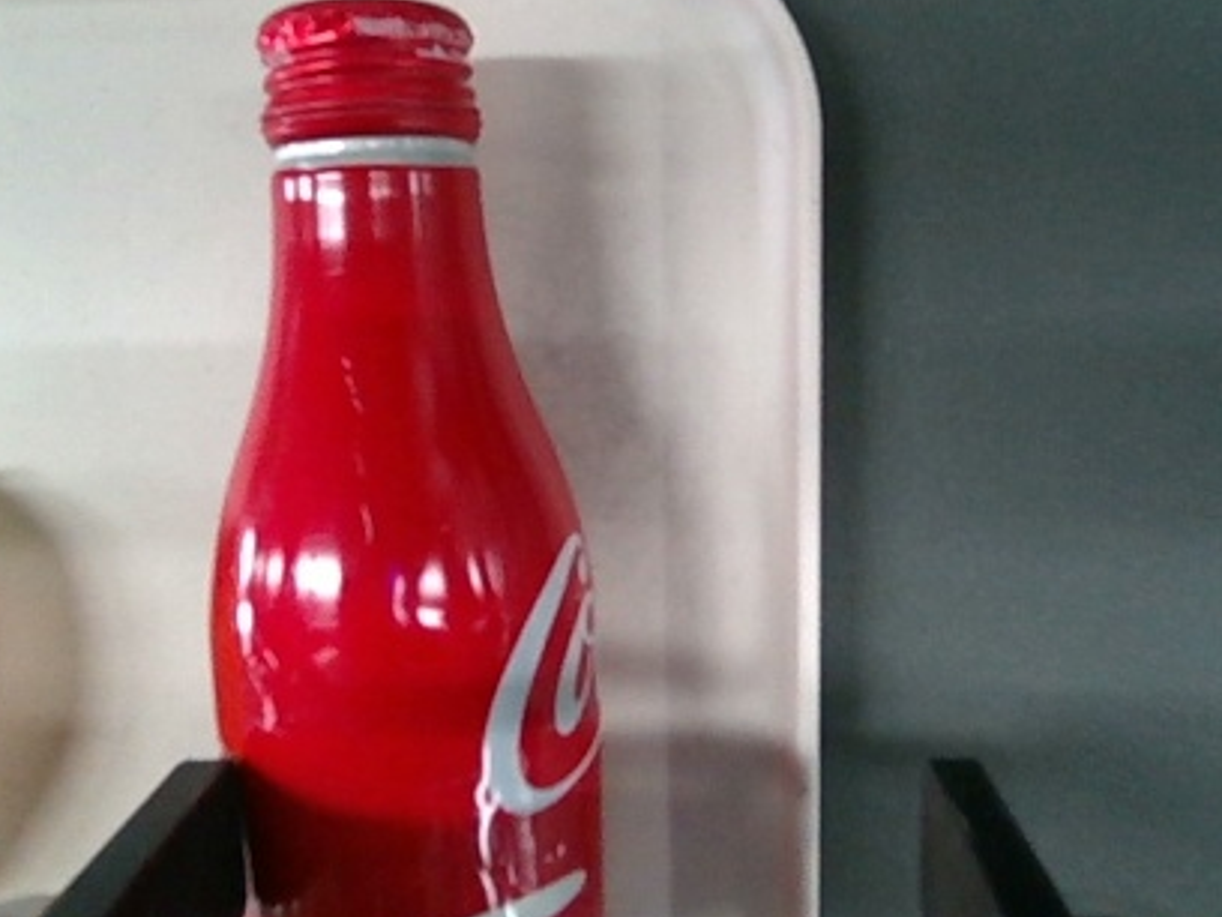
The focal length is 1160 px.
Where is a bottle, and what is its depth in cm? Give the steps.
Location: (399, 609)
Edges: (216, 565), (584, 543)
Apparent size = √((584 − 216)² + (565 − 543)²) = 369 px
Actual size ≈ 4.5 cm
Depth = focal length × actual size / apparent size = 1160 × 4.5 / 369 = 14.1 cm
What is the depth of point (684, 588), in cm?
18.6
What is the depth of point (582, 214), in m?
0.18
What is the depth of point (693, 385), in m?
0.18
